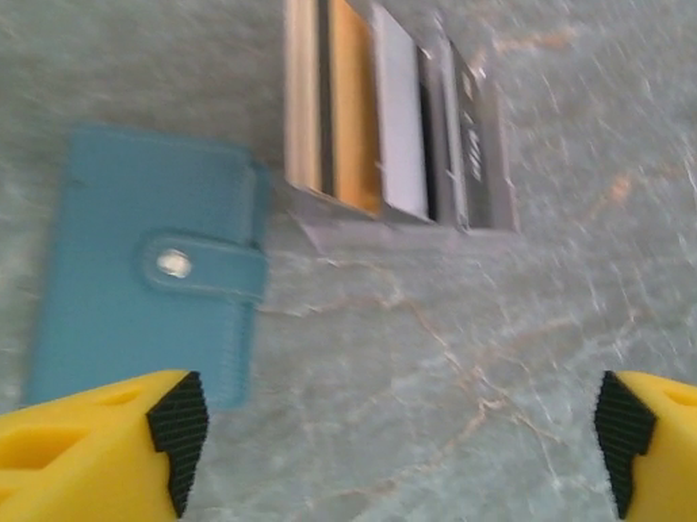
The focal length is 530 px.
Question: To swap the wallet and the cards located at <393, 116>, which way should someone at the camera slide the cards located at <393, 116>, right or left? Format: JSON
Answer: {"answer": "left"}

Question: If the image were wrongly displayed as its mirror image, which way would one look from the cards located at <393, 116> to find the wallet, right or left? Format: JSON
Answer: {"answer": "right"}

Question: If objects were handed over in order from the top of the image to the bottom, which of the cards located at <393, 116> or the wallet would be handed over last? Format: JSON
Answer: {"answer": "the wallet"}

